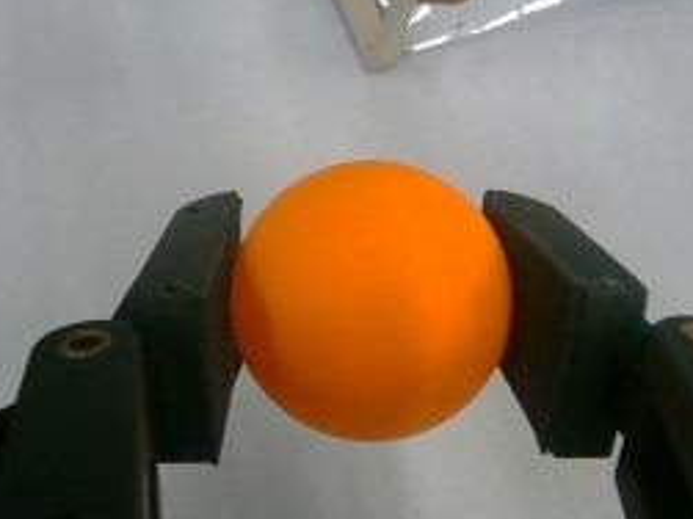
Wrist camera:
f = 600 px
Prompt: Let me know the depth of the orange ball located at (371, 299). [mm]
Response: about 84 mm

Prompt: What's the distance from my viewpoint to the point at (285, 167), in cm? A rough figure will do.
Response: about 20 cm

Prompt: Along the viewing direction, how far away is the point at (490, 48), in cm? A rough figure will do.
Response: about 21 cm

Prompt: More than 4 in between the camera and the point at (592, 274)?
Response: no

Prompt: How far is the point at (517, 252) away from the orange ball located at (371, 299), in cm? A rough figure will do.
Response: about 3 cm

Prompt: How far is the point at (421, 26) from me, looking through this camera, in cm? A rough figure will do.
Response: about 21 cm

